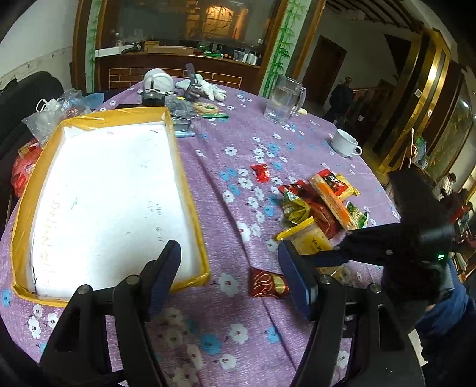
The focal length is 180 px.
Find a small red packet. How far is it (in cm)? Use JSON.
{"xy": [261, 172], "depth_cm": 31.4}
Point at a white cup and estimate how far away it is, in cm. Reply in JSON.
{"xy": [345, 143], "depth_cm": 47.7}
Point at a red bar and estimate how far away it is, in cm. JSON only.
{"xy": [267, 285], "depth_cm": 17.6}
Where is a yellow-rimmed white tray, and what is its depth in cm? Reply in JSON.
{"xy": [187, 190], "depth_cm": 19.7}
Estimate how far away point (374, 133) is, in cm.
175.6
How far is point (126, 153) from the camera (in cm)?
26.6
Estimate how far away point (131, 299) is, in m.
0.062
